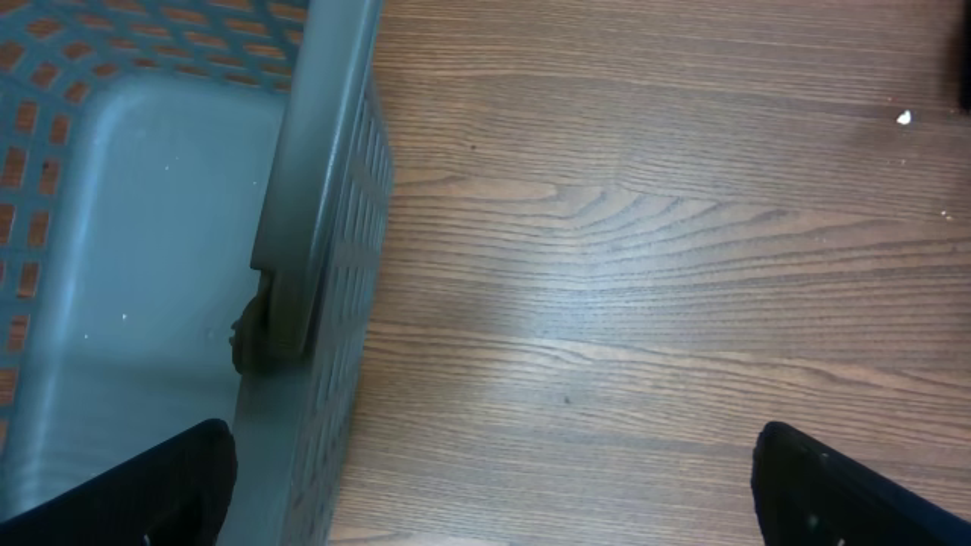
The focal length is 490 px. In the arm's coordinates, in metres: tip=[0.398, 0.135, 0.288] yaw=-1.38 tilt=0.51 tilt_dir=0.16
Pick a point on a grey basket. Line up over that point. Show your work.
Grey basket: at (193, 144)
Going straight down, the gripper lands at: (479, 335)
Offset right in the image ~ -0.228 m
Offset up in the image ~ 0.149 m
Image right, in the arm's axes = (cos(yaw), sin(yaw)) = (cos(-1.38), sin(-1.38)) = (0.190, -0.982)
Image up, in the arm's axes = (-sin(yaw), cos(yaw)) = (0.982, 0.190)
Move = offset right * image right + offset up * image up = -0.228 * (0.190, -0.982) + 0.149 * (0.982, 0.190) = (0.103, 0.252) m
Target = tip + move = (0.398, 0.135) + (0.103, 0.252) = (0.501, 0.387) m
Length of the move = sqrt(0.103**2 + 0.252**2) = 0.272 m
Lined up before the move (within 0.02 m)? 0.272 >= 0.02, so no
